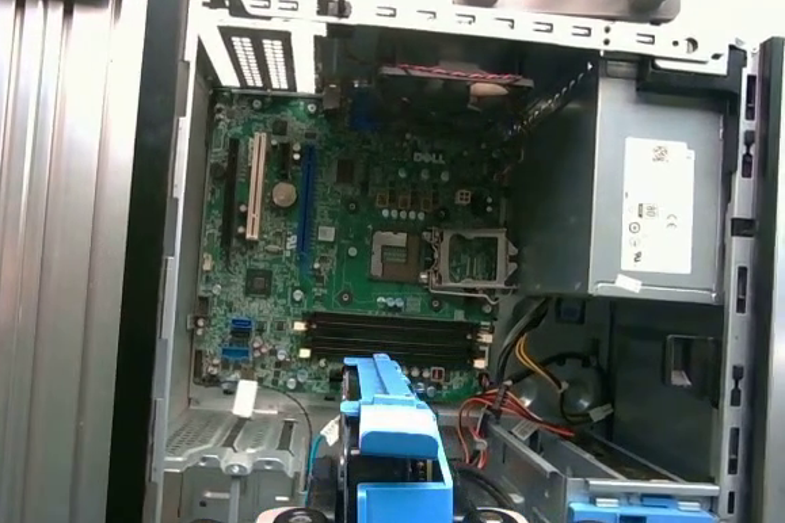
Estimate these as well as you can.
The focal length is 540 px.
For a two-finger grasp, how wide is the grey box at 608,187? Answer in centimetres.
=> ~14.4 centimetres.
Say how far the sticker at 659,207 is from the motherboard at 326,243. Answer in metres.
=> ~0.240 metres.
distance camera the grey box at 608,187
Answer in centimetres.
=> ~31.0 centimetres.
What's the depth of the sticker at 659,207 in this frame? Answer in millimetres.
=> ~312 millimetres.
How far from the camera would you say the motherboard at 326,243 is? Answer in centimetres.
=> ~44.1 centimetres.
